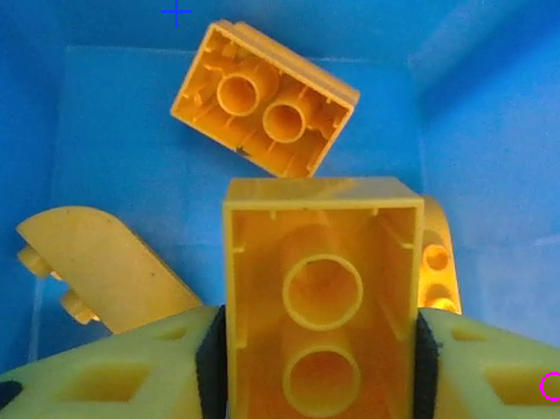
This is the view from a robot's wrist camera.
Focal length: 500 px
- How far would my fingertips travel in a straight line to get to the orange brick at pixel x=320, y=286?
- 0.5 inches.
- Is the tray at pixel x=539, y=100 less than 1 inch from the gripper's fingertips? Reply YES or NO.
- NO.
